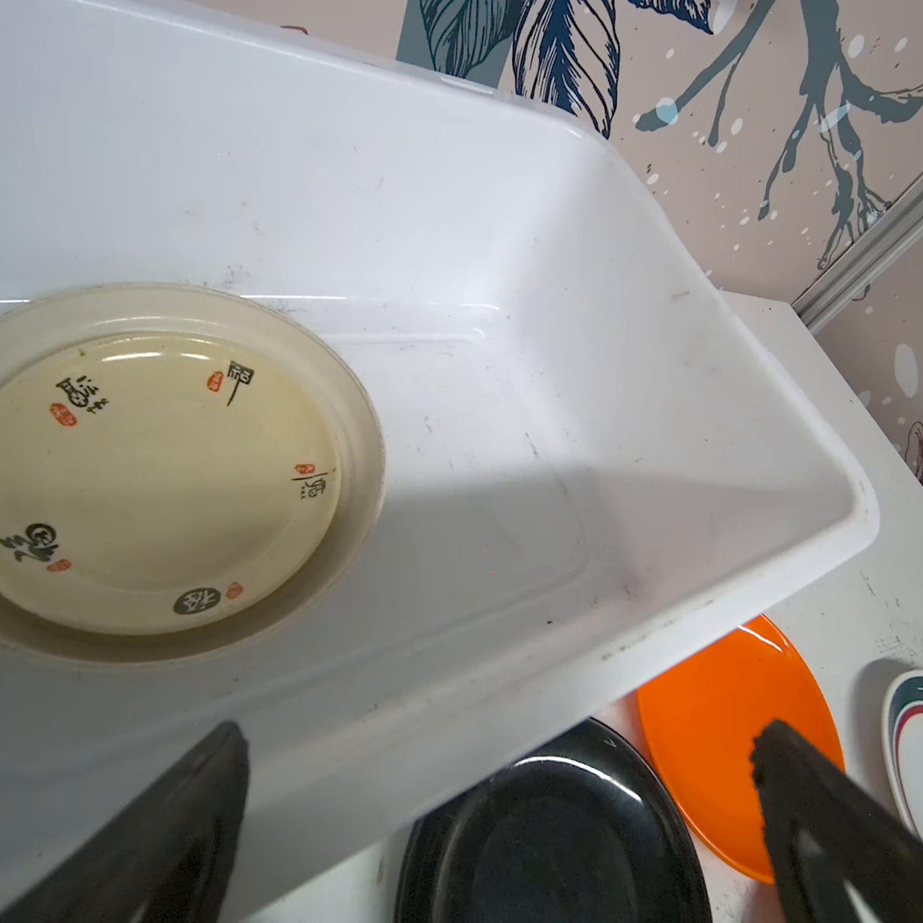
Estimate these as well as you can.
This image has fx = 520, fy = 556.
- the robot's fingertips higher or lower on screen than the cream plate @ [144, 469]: lower
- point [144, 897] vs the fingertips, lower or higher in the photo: lower
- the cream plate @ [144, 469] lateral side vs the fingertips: left
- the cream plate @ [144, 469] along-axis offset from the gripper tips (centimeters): 16
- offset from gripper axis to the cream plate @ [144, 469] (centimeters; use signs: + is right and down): [-17, 3]
